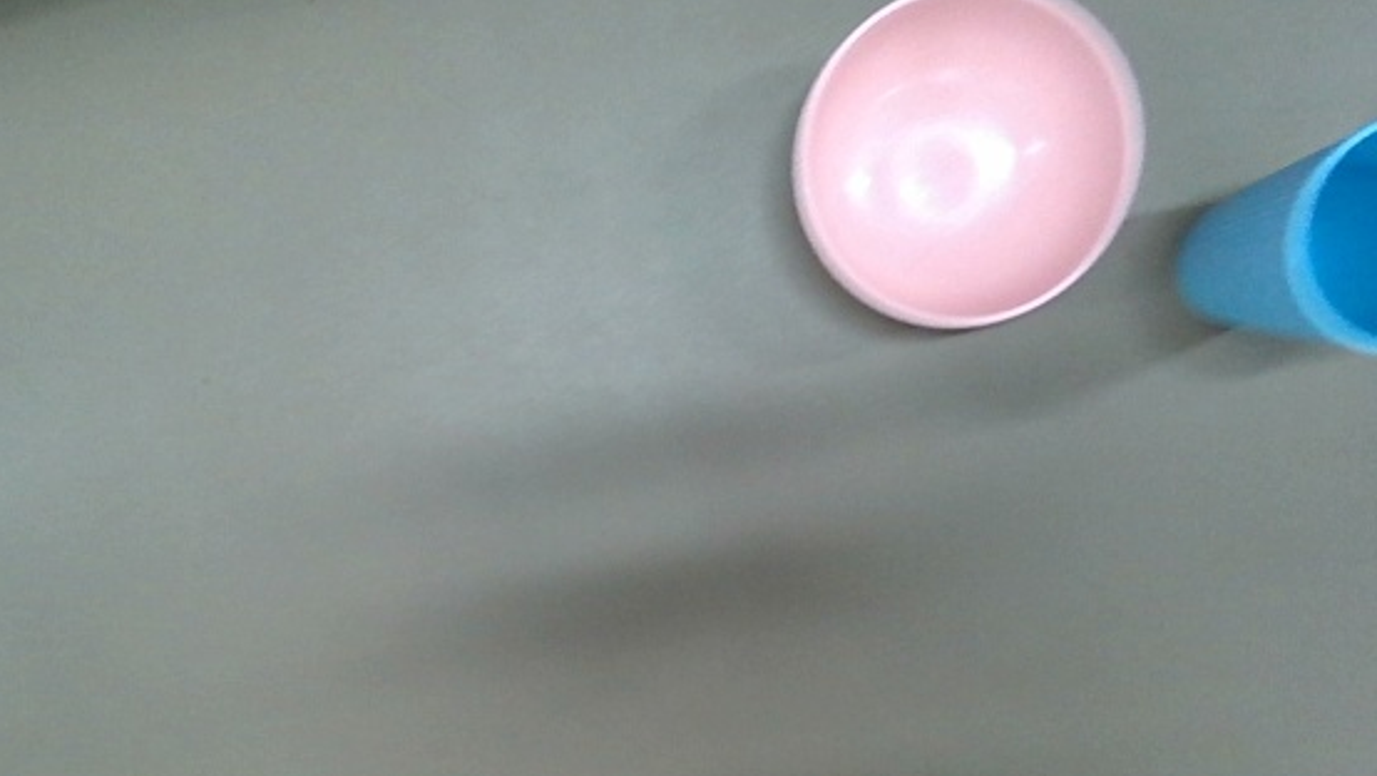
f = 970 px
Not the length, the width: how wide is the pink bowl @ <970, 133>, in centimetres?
14.0 cm
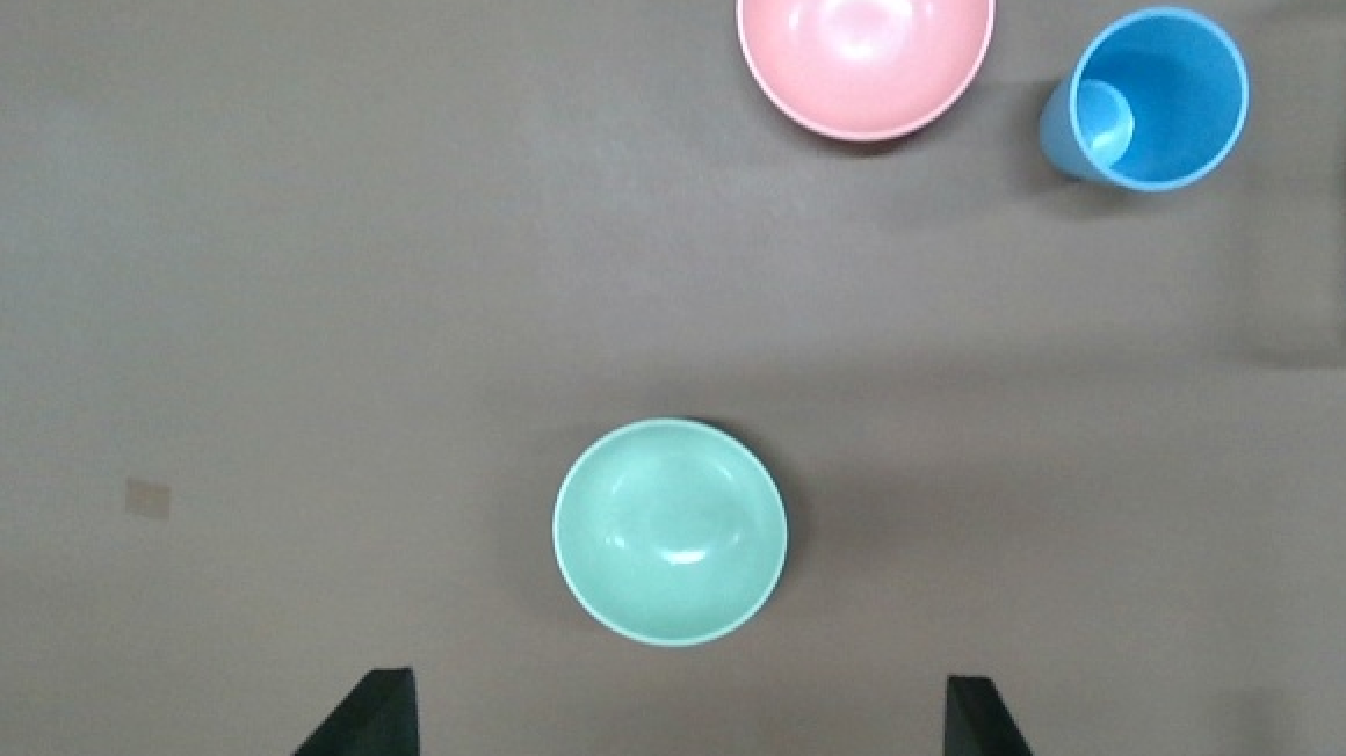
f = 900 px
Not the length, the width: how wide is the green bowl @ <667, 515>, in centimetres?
13.7 cm
